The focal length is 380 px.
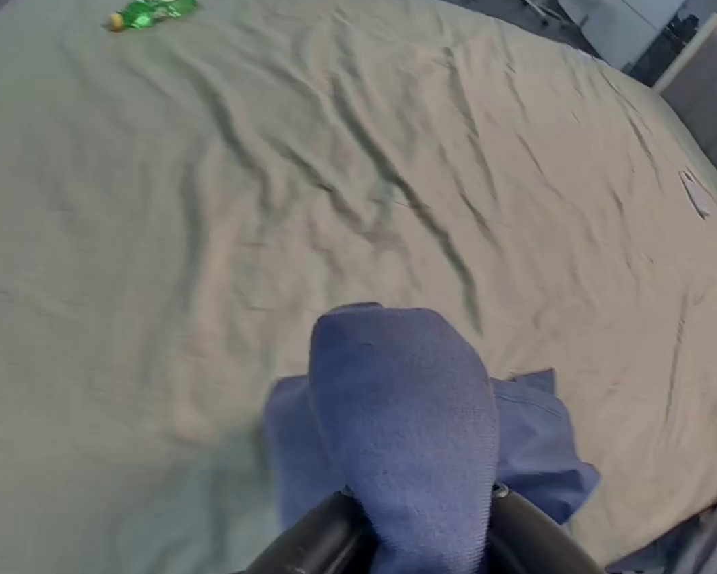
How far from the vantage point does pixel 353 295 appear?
328 millimetres

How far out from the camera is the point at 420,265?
0.358 meters

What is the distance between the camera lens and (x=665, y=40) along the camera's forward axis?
173.5cm

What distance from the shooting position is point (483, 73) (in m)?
0.601

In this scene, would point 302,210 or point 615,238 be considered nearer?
point 302,210

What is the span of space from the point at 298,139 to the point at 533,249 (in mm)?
291

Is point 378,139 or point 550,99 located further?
point 550,99

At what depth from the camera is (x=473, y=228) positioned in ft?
1.298

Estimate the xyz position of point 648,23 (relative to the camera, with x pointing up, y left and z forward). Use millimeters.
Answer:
(1961, -1969, 1793)

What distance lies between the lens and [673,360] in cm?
37.5

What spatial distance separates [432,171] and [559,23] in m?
3.650

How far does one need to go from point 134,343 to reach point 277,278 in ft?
0.423

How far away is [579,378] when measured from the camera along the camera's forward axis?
0.334m

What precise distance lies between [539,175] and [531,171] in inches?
0.54

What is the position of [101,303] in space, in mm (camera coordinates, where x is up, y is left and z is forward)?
(-12, 213, 278)

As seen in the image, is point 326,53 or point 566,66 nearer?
point 326,53

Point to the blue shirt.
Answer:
(407, 430)

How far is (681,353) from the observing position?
1.262 ft
